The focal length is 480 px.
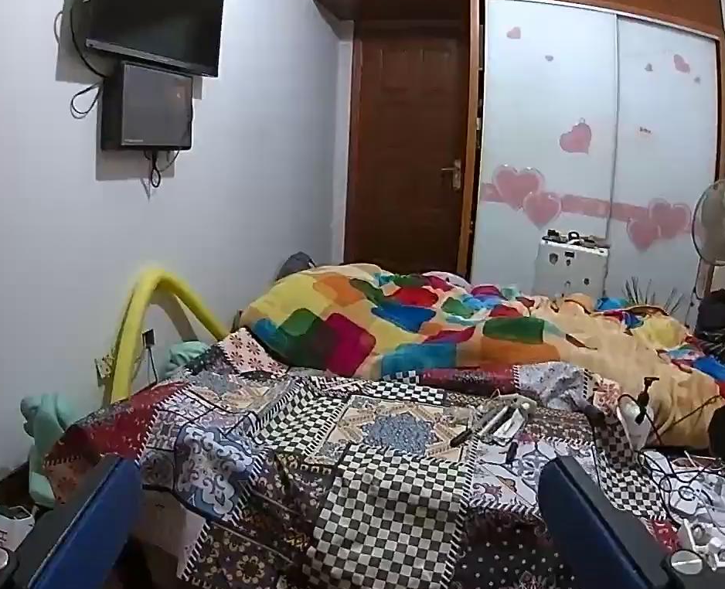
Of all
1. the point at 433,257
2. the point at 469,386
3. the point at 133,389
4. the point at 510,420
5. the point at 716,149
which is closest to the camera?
the point at 510,420

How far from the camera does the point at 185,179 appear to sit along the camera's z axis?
5.708 feet

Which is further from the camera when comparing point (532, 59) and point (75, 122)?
point (532, 59)

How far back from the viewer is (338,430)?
2.496 ft

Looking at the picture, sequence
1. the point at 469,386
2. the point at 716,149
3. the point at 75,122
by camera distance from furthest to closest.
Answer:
the point at 716,149 → the point at 75,122 → the point at 469,386

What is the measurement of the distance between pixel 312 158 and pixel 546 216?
1.482 m

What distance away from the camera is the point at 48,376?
1167mm

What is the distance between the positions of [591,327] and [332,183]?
93.27 inches

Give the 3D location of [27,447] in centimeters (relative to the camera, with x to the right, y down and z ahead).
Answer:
(-97.8, 43.5, 108.0)

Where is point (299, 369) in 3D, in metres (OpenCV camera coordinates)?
(-0.154, 0.182, 1.146)

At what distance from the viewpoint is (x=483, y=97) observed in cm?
241.4

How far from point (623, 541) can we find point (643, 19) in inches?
117.50

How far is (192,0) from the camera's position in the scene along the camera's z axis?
1.420 m

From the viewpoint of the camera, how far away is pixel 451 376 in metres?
0.985

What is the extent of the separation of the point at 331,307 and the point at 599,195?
189.7 cm

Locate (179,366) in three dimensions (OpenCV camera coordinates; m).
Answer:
(-0.466, 0.181, 1.139)

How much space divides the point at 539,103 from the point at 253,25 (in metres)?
1.546

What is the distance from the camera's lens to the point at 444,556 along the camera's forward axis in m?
0.557

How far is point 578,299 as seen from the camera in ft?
5.372

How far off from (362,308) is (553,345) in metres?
0.491

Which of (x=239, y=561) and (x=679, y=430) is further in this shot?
(x=679, y=430)

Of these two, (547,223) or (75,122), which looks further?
(547,223)

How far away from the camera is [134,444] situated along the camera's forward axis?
0.646 m
